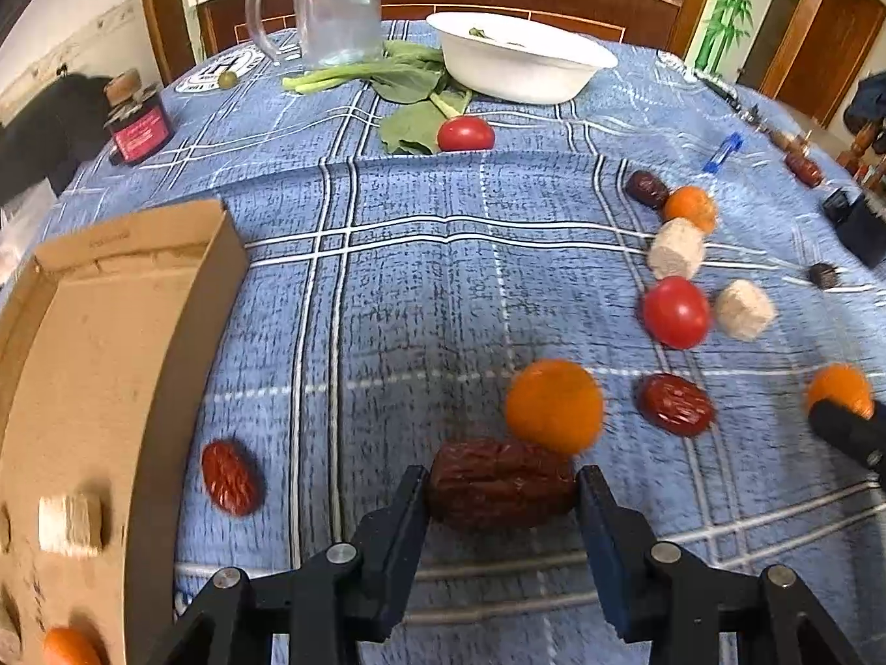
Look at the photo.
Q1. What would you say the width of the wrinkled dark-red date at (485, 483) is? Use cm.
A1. 2.5 centimetres

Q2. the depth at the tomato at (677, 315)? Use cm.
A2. 15.4 centimetres

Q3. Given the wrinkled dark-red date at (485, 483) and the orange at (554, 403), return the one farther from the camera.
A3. the orange

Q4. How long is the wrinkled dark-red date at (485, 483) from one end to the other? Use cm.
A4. 4.1 centimetres

